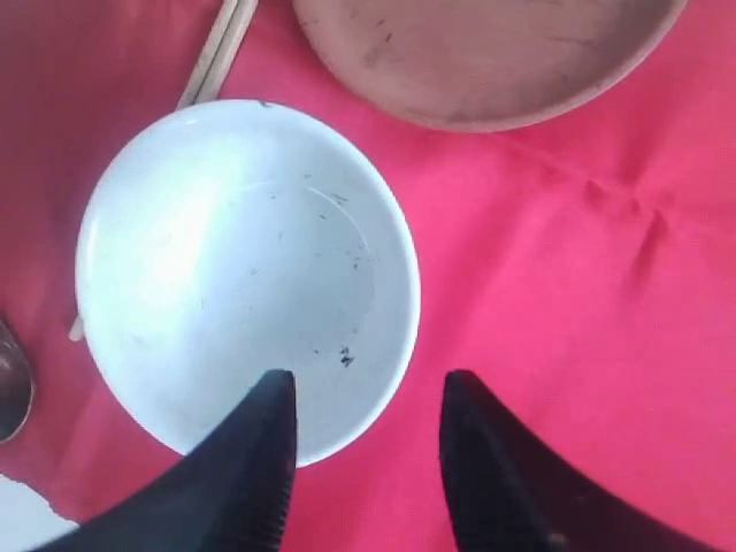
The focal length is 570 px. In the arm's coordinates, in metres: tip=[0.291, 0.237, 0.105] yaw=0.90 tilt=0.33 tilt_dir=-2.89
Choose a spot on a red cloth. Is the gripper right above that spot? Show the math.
Red cloth: at (576, 244)
Where the gripper would land: (418, 331)
Offset right in the picture ≈ 0.050 m
Offset up in the picture ≈ 0.023 m
Picture right, in the arm's axes = (cos(yaw), sin(yaw)) = (cos(0.90), sin(0.90)) = (0.622, 0.783)
Picture up, in the arm's axes = (-sin(yaw), cos(yaw)) = (-0.783, 0.622)
Move = offset right · picture right + offset up · picture up = 0.050 · (0.622, 0.783) + 0.023 · (-0.783, 0.622) = (0.013, 0.053) m
Goal = tip + move = (0.291, 0.237) + (0.013, 0.053) = (0.304, 0.290) m
Distance to move = √(0.013² + 0.053²) = 0.055 m
Lined up (within 0.02 m)? 0.055 ≥ 0.02, so no
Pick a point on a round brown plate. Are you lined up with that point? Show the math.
Round brown plate: at (476, 66)
Where the gripper would land: (418, 331)
Offset right in the picture ≈ 0.010 m
Offset up in the picture ≈ 0.089 m
Picture right, in the arm's axes = (cos(yaw), sin(yaw)) = (cos(0.90), sin(0.90)) = (0.622, 0.783)
Picture up, in the arm's axes = (-sin(yaw), cos(yaw)) = (-0.783, 0.622)
Move = offset right · picture right + offset up · picture up = 0.010 · (0.622, 0.783) + 0.089 · (-0.783, 0.622) = (-0.063, 0.063) m
Goal = tip + move = (0.291, 0.237) + (-0.063, 0.063) = (0.228, 0.300) m
Distance to move = √((-0.063)² + 0.063²) = 0.089 m
Lined up (within 0.02 m)? 0.089 ≥ 0.02, so no
